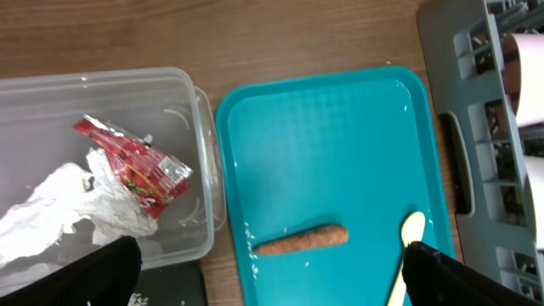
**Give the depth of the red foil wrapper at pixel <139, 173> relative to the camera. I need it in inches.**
13 inches

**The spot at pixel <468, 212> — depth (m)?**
0.39 metres

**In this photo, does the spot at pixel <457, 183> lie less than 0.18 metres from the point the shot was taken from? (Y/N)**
N

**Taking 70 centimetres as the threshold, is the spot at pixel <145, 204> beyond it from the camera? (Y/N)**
N

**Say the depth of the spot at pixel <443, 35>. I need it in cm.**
38 centimetres

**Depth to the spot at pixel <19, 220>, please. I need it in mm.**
301 millimetres

